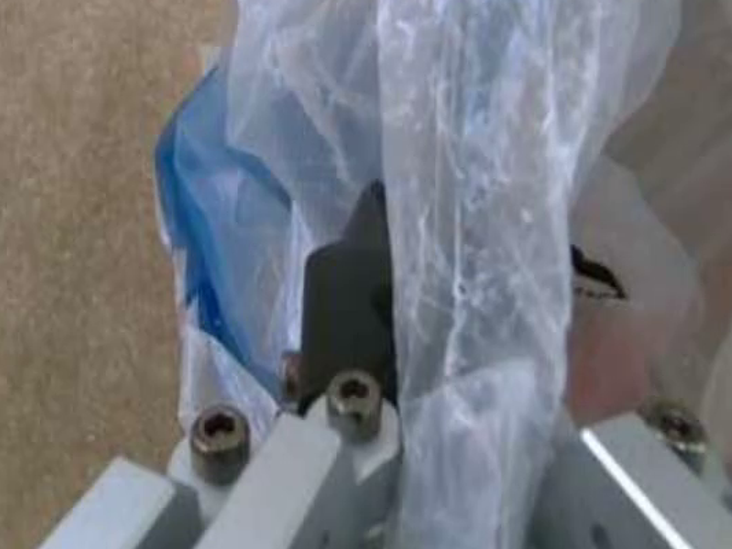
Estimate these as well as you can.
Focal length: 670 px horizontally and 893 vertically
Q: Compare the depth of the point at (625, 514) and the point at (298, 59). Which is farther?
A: The point at (298, 59).
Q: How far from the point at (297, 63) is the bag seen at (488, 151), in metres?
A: Approx. 0.070 m.
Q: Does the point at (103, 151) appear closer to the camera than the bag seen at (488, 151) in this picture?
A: No.
